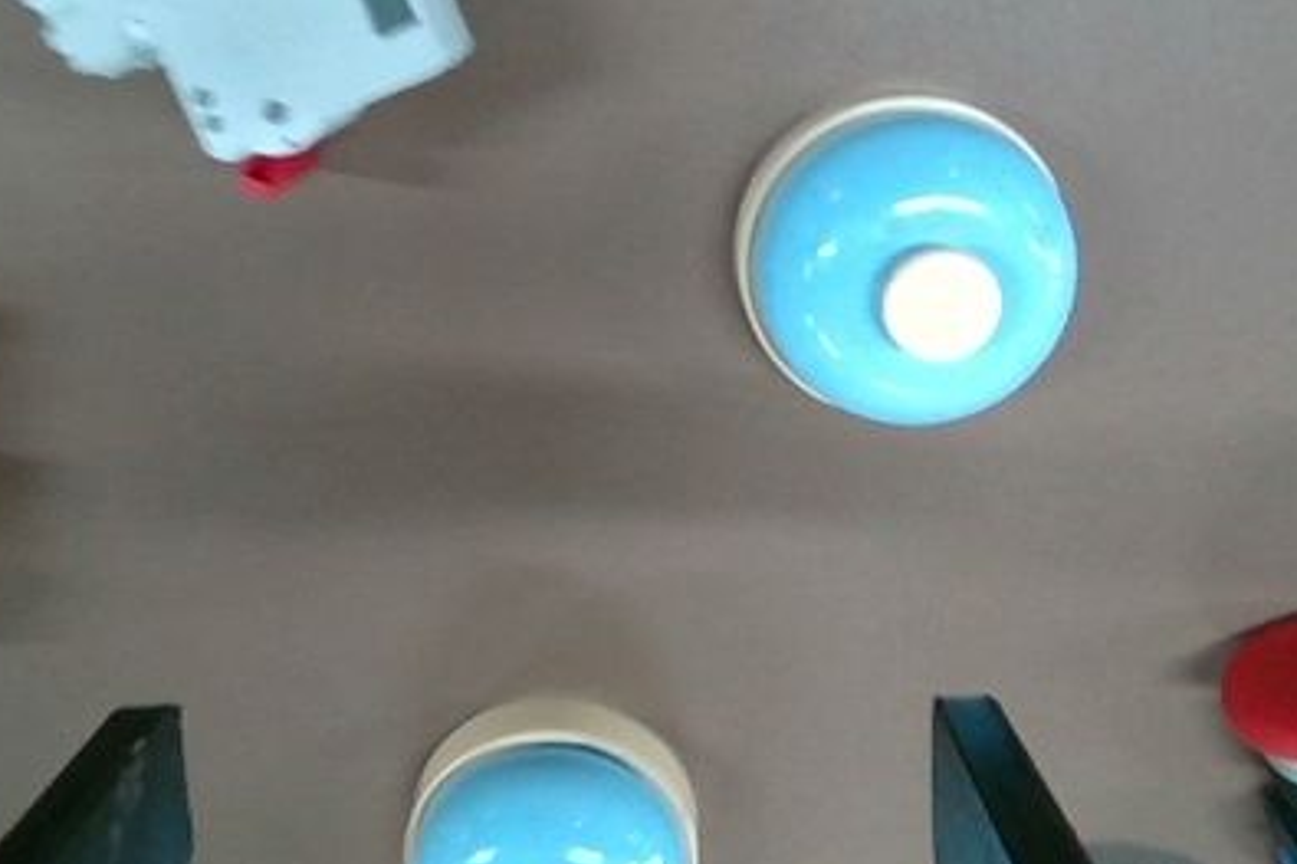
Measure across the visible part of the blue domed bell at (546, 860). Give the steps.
True size ≈ 6.1 cm
Opposite edges: (405, 860), (697, 860)
Size in the image = 697 - 405 = 292 px
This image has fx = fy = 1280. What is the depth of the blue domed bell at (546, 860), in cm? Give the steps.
Distance = focal length × true size / size in the image = 1280 × 6.1 / 292 = 26.7 cm
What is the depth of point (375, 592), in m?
0.273
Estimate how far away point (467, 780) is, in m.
0.264
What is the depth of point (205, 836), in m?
0.288
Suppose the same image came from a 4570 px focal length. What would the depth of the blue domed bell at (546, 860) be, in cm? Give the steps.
Distance = focal length × true size / size in the image = 4570 × 6.1 / 292 = 95.5 cm
